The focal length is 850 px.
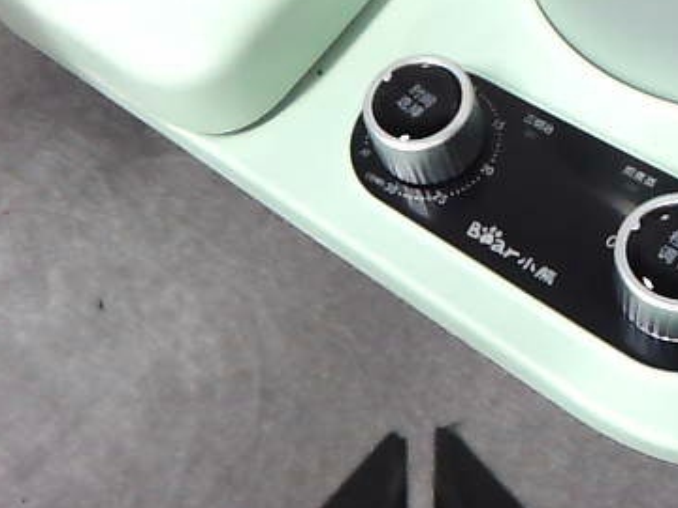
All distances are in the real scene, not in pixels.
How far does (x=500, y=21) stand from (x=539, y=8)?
1.3 centimetres

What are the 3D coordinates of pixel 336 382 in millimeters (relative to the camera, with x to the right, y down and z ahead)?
(-1, 45, 296)

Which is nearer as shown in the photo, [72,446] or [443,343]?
[443,343]

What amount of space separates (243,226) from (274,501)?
0.107 metres

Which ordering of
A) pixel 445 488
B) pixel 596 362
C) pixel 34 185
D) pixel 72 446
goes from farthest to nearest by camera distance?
pixel 34 185, pixel 72 446, pixel 596 362, pixel 445 488

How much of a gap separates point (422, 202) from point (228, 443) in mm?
114

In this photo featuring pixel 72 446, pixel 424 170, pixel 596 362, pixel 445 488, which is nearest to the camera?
pixel 445 488

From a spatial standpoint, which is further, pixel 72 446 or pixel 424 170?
pixel 72 446

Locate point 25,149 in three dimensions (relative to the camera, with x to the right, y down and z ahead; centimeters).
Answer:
(-13.6, -4.6, 38.6)

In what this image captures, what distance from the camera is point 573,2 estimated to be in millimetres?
240

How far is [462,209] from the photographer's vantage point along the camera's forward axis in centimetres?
24.5

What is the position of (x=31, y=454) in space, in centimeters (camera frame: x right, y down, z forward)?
(-11.1, 7.3, 32.0)

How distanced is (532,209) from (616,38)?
5.3cm

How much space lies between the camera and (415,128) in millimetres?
239

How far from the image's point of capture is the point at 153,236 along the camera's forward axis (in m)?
0.346

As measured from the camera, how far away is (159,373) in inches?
12.53

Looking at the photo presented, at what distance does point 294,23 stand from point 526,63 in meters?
0.073

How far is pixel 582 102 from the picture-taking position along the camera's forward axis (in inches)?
9.81

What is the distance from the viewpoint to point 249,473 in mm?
292

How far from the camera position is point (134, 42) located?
269mm

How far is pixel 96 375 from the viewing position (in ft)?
1.070

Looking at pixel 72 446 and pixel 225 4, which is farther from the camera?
pixel 72 446

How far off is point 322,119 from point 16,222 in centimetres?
16.4
